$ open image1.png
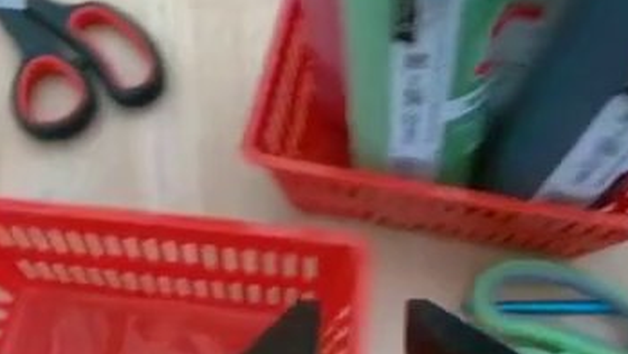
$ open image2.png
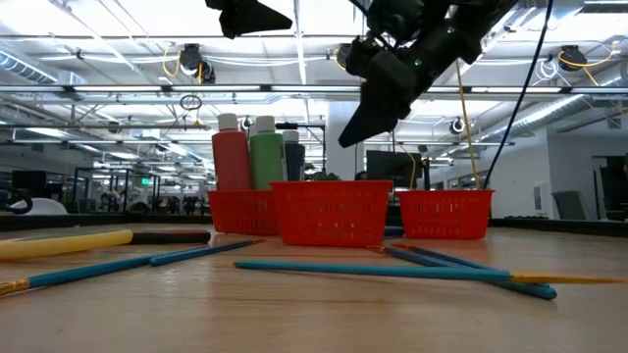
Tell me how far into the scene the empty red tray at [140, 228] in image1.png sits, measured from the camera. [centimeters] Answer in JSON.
{"estimate_cm": 19}

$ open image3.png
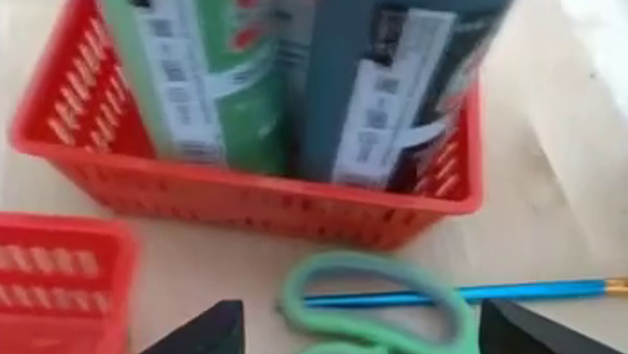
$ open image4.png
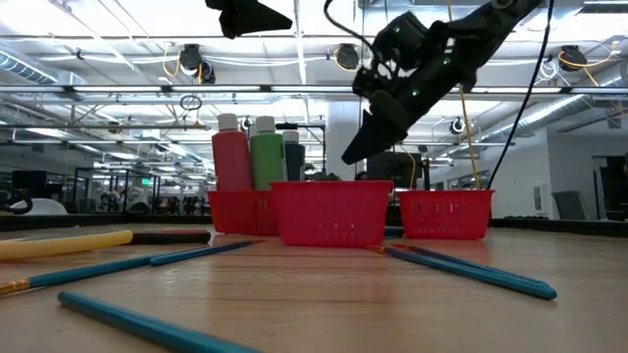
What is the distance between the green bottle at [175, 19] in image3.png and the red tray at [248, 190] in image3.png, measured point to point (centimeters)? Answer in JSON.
{"estimate_cm": 6}

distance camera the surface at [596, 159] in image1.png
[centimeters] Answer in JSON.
{"estimate_cm": 18}

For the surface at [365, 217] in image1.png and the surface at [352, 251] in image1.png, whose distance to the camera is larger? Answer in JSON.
{"estimate": "surface at [365, 217] in image1.png"}

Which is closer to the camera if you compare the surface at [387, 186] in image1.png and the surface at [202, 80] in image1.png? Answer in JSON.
{"estimate": "surface at [387, 186] in image1.png"}

